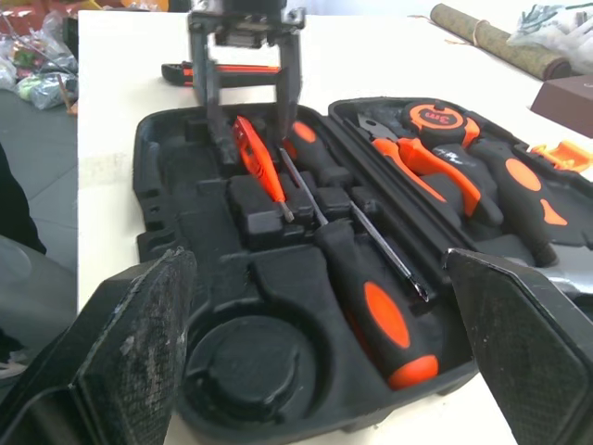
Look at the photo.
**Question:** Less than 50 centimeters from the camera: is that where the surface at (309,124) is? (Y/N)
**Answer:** Y.

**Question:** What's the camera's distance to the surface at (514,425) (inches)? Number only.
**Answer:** 2.7

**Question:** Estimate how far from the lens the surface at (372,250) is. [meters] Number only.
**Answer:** 0.200

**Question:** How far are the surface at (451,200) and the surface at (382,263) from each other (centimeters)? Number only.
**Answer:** 7.9

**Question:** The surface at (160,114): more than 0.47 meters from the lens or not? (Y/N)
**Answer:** N.

